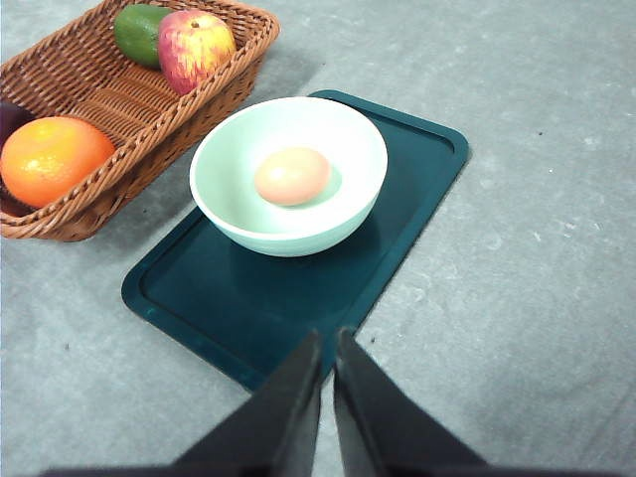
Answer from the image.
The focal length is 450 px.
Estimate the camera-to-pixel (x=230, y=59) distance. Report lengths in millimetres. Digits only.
375

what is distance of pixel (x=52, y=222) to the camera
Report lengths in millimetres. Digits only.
291

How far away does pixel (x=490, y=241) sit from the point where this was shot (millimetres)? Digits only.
328

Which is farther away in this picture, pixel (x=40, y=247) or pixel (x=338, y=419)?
pixel (x=40, y=247)

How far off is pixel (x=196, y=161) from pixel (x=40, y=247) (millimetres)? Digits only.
159

